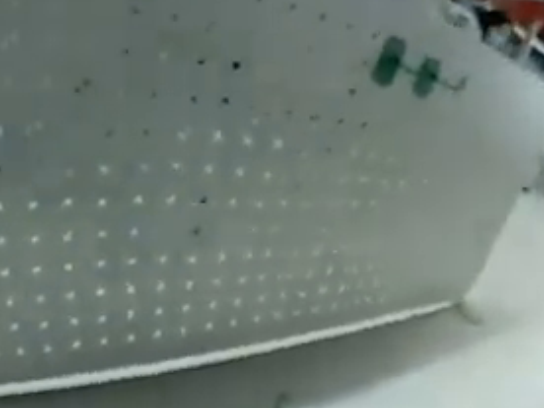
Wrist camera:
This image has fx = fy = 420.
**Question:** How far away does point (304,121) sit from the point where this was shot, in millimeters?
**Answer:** 322 millimeters from the camera.

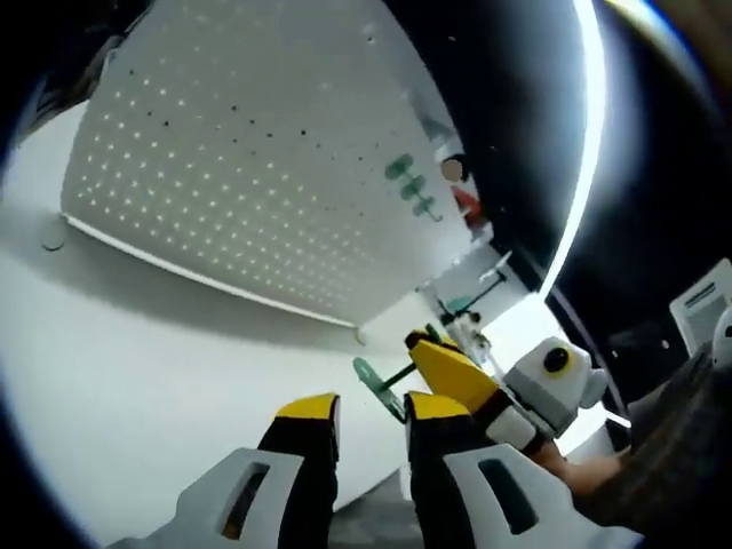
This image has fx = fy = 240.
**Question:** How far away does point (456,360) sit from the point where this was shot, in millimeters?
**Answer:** 96 millimeters from the camera.

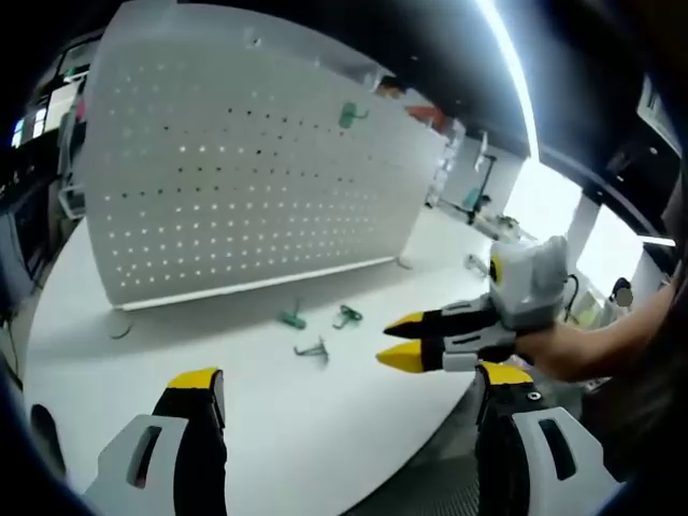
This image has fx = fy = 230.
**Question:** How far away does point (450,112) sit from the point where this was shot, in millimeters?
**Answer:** 3581 millimeters from the camera.

